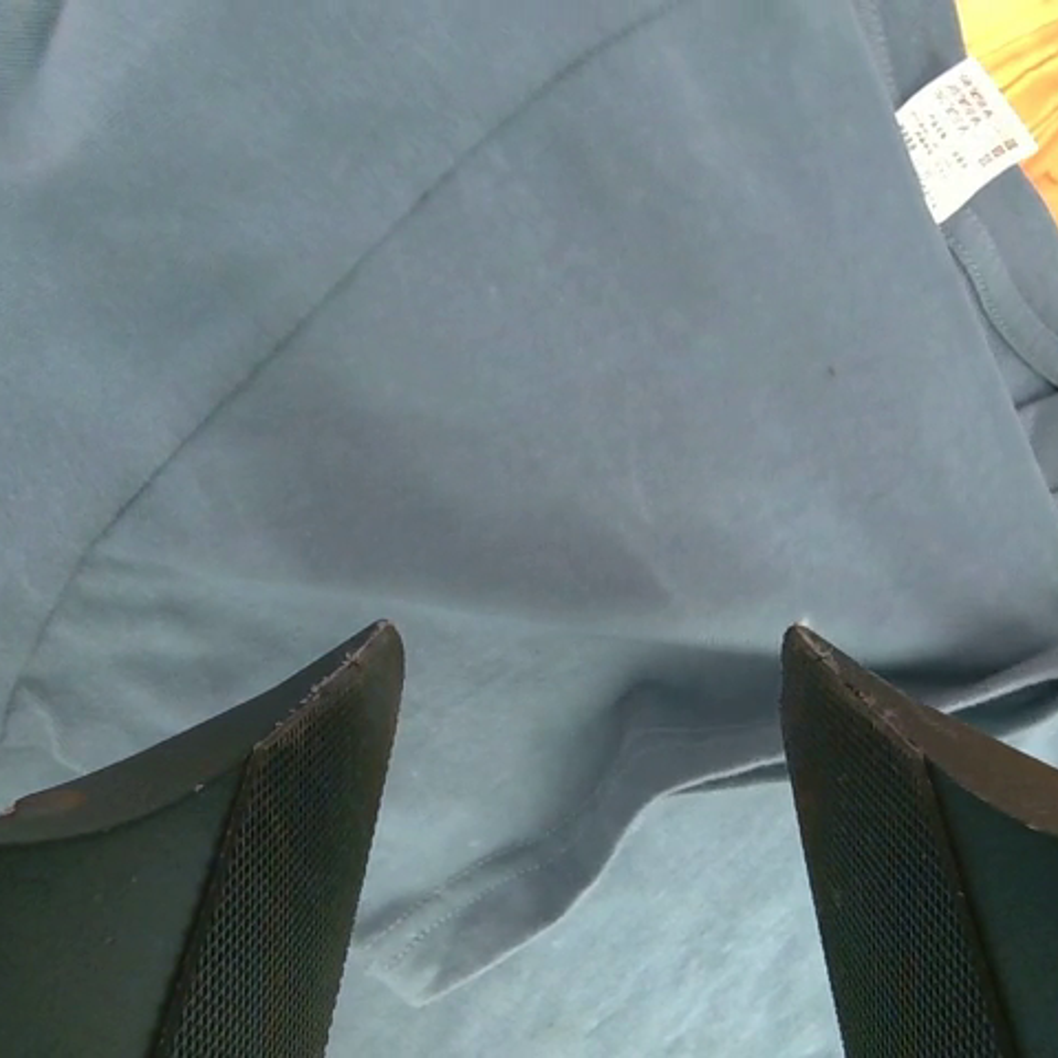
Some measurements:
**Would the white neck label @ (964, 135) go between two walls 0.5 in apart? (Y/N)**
N

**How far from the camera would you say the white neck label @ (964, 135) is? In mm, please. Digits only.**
197

